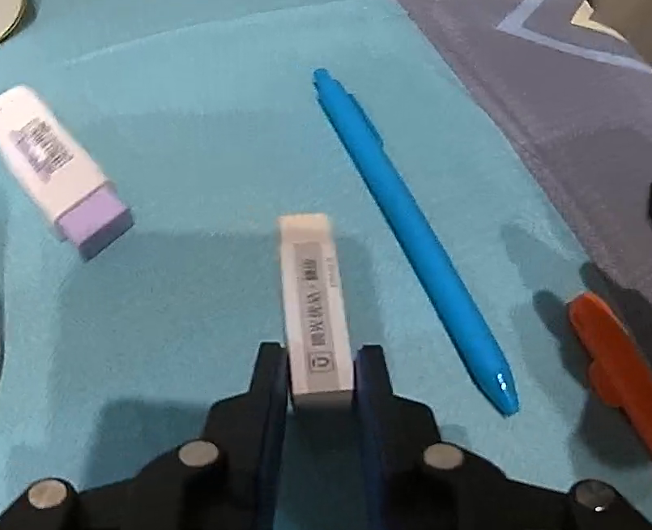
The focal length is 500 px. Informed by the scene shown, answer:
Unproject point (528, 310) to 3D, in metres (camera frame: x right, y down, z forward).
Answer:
(0.063, 0.015, 0.147)

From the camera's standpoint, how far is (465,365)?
0.445 ft

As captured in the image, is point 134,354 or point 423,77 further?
point 423,77

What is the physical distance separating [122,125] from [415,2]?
0.16m

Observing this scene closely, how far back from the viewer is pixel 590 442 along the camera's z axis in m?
0.12

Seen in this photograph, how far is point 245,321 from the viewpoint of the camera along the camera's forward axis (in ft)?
0.45

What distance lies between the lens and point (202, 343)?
0.13 m

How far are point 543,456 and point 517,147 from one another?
0.389ft

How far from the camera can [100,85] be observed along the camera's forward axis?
178mm

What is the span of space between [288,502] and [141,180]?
0.11m

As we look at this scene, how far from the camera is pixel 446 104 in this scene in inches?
7.55

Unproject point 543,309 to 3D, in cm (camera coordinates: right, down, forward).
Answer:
(6.9, 1.5, 14.8)

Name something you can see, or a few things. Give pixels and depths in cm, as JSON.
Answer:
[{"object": "orange pen", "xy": [628, 382], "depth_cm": 12.7}, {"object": "blue pen", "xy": [409, 236], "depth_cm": 15.0}, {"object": "white eraser", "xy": [312, 301], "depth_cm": 12.9}, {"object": "mat", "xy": [195, 45], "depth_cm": 19.5}]

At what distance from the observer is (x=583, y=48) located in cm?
23.5

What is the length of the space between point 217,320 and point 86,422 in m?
0.05

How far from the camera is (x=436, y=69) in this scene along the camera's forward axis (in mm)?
203

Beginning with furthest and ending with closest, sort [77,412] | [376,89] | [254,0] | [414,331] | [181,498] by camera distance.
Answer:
[254,0] → [376,89] → [414,331] → [77,412] → [181,498]

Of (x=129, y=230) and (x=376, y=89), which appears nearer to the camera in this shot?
(x=129, y=230)
